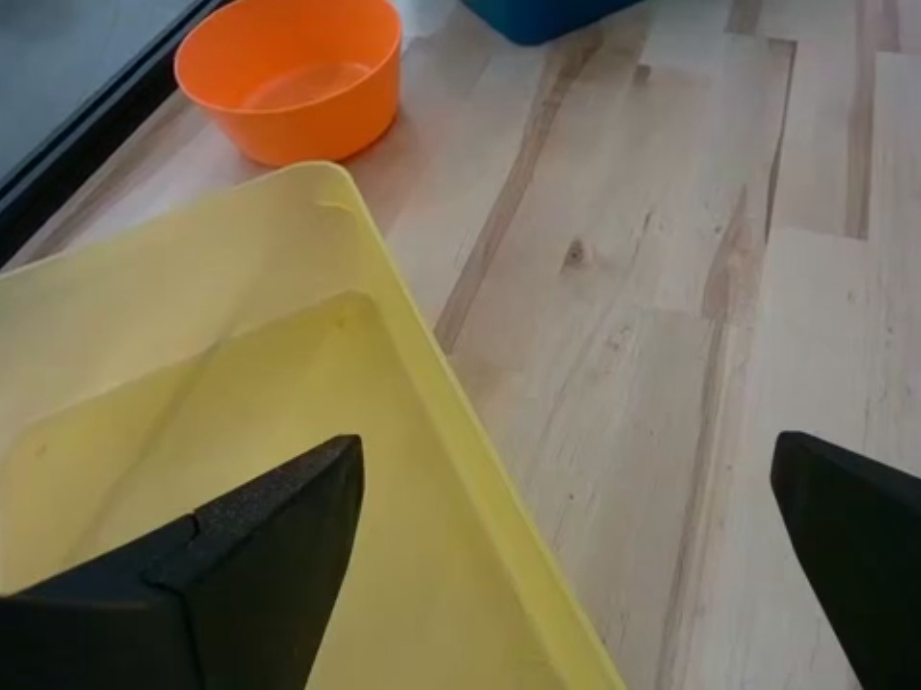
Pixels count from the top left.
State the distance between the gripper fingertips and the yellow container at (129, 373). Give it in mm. ~236 millimeters
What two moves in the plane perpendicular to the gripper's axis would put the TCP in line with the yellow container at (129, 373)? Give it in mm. left 176 millimeters; down 45 millimeters
